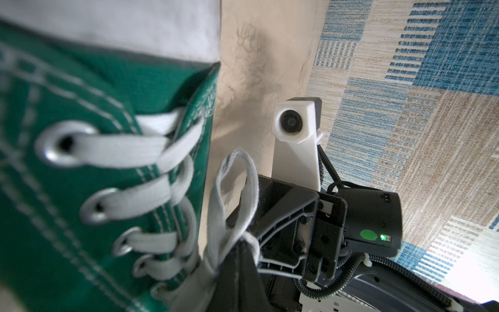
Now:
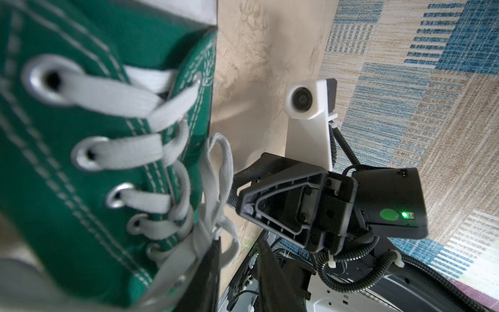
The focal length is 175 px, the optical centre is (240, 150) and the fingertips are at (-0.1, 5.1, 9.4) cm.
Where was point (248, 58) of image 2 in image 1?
[244, 78]
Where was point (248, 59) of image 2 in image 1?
[243, 80]
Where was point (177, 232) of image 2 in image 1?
[184, 267]
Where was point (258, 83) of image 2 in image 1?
[253, 101]
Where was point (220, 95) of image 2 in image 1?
[216, 116]
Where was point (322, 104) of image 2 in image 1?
[311, 128]
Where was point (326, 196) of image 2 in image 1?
[319, 221]
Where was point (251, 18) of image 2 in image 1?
[247, 41]
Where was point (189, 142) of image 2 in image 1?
[193, 175]
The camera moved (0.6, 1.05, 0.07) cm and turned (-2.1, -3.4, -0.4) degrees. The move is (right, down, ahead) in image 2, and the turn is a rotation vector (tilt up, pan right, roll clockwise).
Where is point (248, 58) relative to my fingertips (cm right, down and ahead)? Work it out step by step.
In image 1: (244, 78)
Lens distortion: small
With the camera's turn undone = (244, 78) rotated by (2.1, 3.4, 0.4) degrees = (255, 70)
Shift in y = 70 - 58 = 12 px
Pixels from centre = 70 - 150 = -80 px
Depth = (focal length * move down - pixels from centre * move ahead) / shift = (175 * 1.05 - (-80) * 0.07) / 12 = (183.75 - (-5.6)) / 12 = 189.35 / 12 = 15.8 cm
Right of the camera ≈ 0.8 cm
Down from the camera ≈ -7.8 cm
From the fingertips = (right, down, depth) - fingertips = (0.8, -7.8, 15.8) - (-0.1, 5.1, 9.4) = (0.9, -12.9, 6.4) cm
Is that point where the fingertips would close? no
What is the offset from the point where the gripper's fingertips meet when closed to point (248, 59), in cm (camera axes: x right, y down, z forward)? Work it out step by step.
In image 1: (243, 80)
Lens distortion: small, but non-square pixels can throw off triangulation
Depth ≈ 16.4 cm
Right of the camera ≈ 0.8 cm
Down from the camera ≈ -7.9 cm
From the fingertips = (right, down, depth) - fingertips = (0.8, -7.9, 16.4) - (-0.1, 5.1, 9.4) = (0.9, -13.0, 7.0) cm
Is that point where the fingertips would close? no
